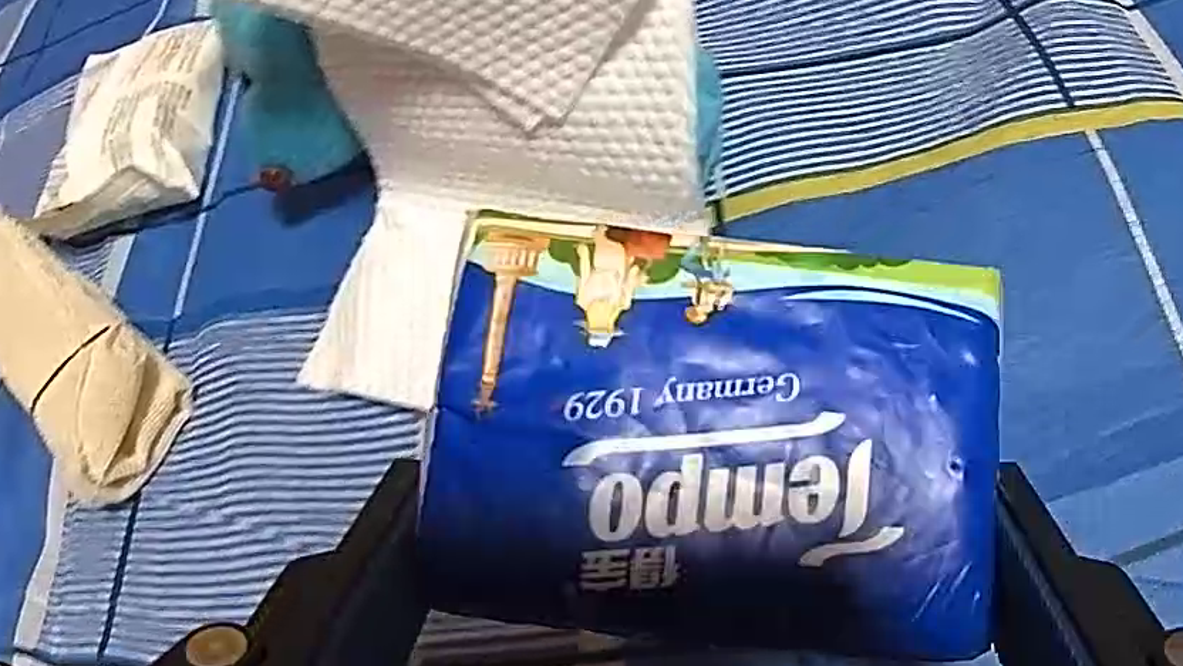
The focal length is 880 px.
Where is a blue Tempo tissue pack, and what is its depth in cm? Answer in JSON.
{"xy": [681, 437], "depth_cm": 9.9}
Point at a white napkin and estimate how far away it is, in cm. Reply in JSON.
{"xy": [105, 399], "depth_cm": 18.9}
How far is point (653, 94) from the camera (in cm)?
19.5
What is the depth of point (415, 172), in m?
0.228
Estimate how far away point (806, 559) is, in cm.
9.5
